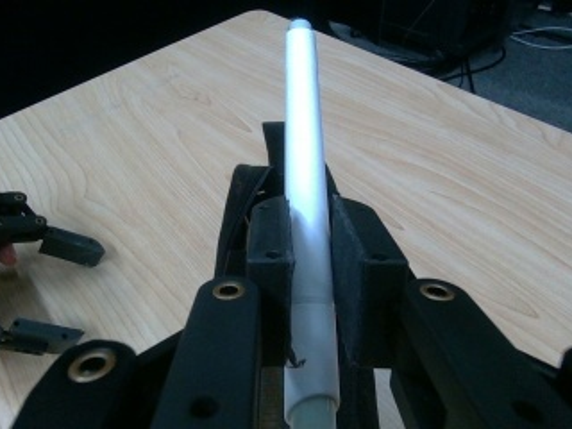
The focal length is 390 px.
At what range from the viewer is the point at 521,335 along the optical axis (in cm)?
23.6

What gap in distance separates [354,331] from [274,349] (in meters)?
0.017

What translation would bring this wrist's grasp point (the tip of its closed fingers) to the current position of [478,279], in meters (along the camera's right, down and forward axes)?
(0.123, 0.037, 0.149)

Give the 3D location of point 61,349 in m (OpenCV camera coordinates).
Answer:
(-0.136, 0.082, 0.229)

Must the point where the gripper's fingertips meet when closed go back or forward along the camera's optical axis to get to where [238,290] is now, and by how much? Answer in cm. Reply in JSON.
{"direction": "back", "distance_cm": 4.1}

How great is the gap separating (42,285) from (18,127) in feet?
0.760

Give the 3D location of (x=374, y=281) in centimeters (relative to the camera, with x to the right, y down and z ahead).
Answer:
(1.7, 1.3, 7.4)

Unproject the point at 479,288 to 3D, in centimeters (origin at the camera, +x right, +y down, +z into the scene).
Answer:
(12.6, 4.8, 25.7)

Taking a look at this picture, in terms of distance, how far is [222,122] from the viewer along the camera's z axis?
15.58 inches

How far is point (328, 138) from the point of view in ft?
1.208

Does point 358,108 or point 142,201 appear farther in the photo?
point 358,108

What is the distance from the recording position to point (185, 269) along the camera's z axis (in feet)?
0.921

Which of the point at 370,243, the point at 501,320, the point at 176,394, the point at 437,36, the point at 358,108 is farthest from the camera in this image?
the point at 437,36

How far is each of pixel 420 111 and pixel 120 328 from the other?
328mm

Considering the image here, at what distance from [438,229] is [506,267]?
1.96 inches

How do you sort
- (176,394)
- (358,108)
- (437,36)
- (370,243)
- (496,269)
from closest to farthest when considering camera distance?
(176,394), (370,243), (496,269), (358,108), (437,36)

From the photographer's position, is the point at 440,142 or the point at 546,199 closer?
the point at 546,199

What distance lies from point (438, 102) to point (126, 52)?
61.1 cm

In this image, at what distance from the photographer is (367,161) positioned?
344 mm

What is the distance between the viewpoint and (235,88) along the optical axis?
43.7cm

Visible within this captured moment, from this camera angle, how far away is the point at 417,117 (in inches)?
14.99

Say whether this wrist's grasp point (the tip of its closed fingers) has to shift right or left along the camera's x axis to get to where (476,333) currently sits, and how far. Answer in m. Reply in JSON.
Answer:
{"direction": "right", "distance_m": 0.025}

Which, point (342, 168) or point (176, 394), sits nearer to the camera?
point (176, 394)

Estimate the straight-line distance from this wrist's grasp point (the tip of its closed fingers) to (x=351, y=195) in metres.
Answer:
0.212

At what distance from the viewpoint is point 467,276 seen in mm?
264

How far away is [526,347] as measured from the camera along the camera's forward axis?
23.1 cm

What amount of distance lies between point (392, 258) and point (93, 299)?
0.254 meters
